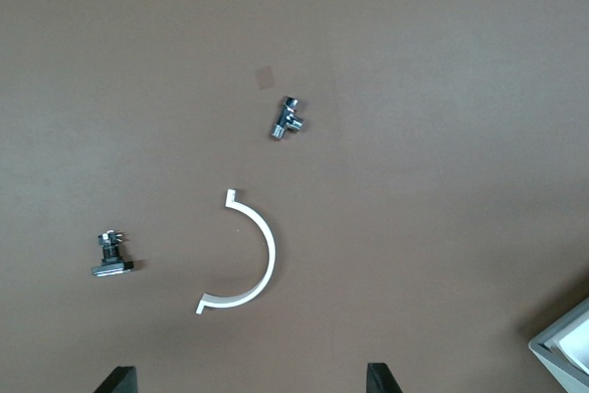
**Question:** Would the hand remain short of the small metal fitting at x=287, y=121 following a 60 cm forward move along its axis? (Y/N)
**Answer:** N

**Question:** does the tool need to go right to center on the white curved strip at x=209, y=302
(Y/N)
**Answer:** N

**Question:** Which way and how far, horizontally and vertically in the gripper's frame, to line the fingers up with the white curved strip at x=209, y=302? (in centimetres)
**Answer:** To center the white curved strip at x=209, y=302 on the tool axis, the gripper moves 9.4 cm left and 8.9 cm down.

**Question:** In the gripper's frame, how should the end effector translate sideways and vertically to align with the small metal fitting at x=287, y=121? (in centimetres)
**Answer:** Move the gripper 2.3 cm right and 17.6 cm up.

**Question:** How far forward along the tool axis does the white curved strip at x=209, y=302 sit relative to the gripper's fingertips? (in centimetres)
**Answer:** Estimated 41.7 cm.

